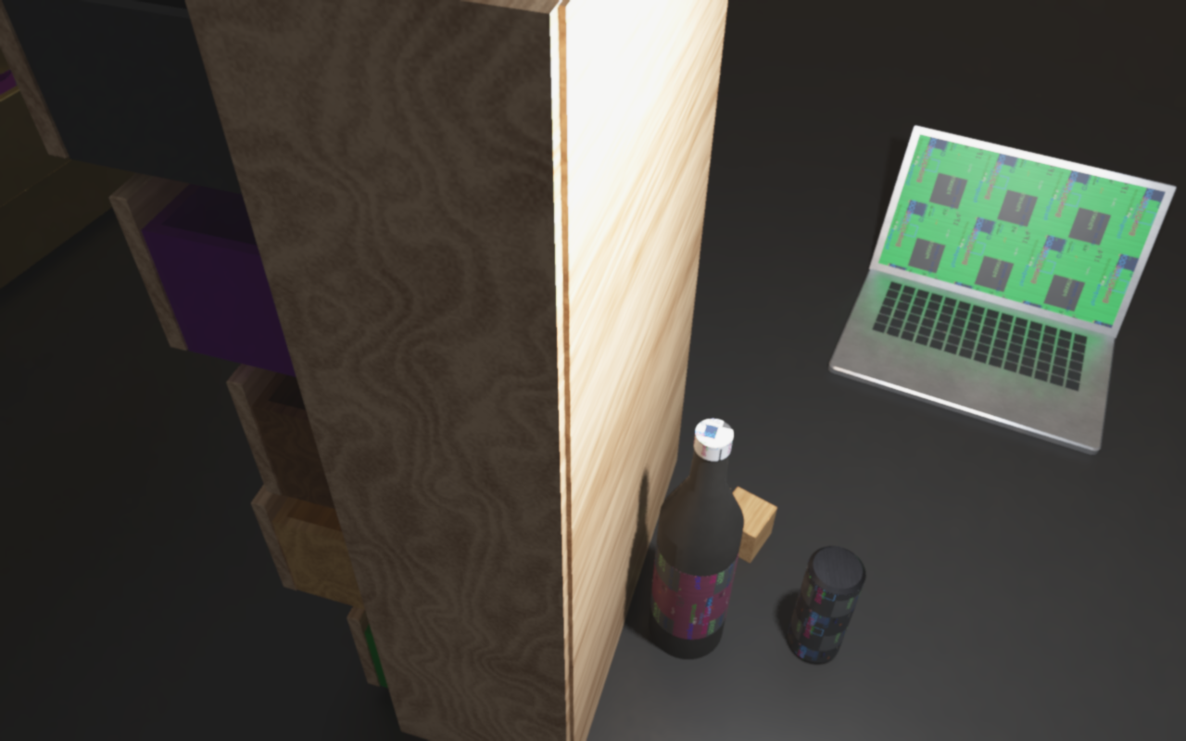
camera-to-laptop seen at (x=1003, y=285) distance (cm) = 134
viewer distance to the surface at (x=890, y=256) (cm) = 138
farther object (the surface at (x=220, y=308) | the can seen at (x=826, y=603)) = can seen at (x=826, y=603)
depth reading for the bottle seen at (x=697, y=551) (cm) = 84
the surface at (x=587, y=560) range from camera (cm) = 70
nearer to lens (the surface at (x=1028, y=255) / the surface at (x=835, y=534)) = surface at (x=835, y=534)
